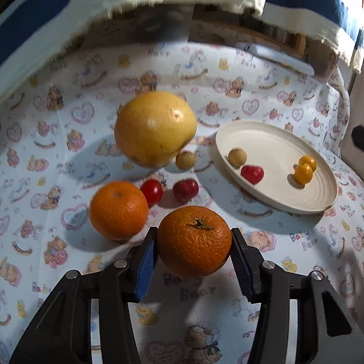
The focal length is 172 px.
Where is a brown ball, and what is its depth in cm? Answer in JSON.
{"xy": [186, 159], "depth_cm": 19.7}
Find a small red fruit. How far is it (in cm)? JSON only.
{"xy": [185, 190], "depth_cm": 16.3}
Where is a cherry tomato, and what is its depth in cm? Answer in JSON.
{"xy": [151, 192], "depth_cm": 16.0}
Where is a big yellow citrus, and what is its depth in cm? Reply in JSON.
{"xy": [156, 129], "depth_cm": 15.0}
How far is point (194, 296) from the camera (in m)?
0.113
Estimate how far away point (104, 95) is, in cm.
18.1
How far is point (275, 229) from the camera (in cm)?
16.2
